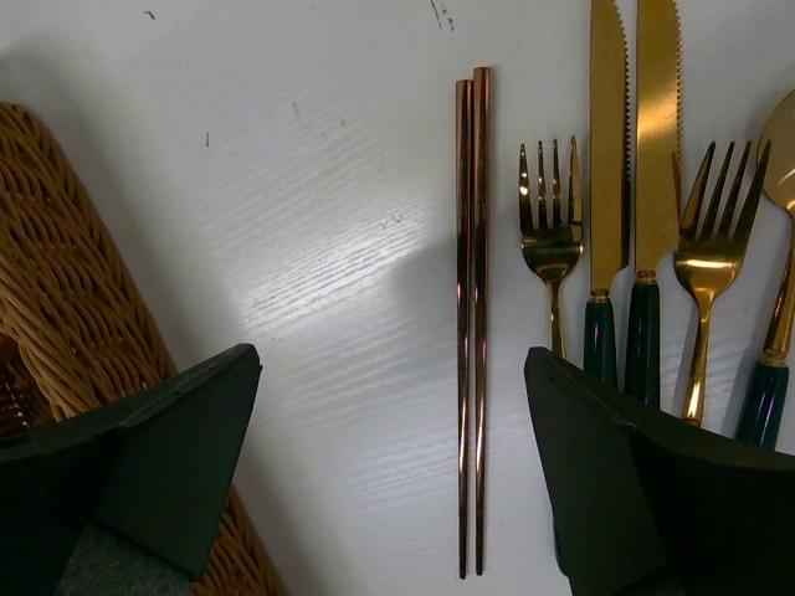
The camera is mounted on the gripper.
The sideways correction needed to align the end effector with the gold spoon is 6 inches right.
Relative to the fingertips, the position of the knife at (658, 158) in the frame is higher.
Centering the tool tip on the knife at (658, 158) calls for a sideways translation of 4 inches right.
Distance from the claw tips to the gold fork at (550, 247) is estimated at 3 inches.
